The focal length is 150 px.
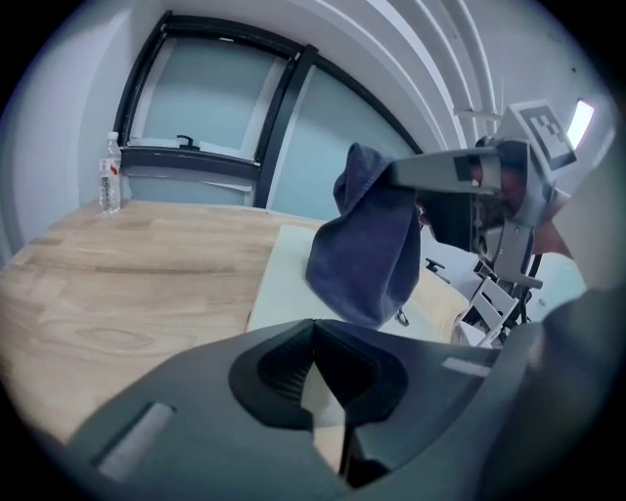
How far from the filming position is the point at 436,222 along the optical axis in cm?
11.9

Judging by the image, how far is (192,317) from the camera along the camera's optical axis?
0.451ft

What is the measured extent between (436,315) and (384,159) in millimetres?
401

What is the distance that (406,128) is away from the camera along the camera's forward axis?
1102 mm

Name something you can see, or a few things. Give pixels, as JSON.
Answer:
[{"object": "bottle", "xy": [109, 175]}, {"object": "board", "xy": [284, 280]}, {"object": "cloth", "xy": [368, 255]}]

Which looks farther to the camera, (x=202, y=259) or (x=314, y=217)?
(x=314, y=217)

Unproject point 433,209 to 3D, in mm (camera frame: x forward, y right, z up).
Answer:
(117, 117, 38)

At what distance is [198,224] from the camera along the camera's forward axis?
334 millimetres

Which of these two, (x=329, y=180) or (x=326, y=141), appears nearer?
(x=326, y=141)

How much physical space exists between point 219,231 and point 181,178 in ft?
2.271

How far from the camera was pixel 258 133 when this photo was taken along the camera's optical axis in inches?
28.43

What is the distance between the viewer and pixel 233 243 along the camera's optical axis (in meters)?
0.315

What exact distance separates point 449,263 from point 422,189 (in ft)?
8.639

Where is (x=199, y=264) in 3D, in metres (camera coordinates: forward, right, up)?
(0.216, -0.195, -0.027)

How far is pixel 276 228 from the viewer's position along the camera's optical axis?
1.567ft

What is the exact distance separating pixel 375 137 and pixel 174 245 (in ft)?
5.132

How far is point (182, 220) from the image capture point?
0.322 meters

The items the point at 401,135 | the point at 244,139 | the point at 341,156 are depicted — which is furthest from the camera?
the point at 401,135
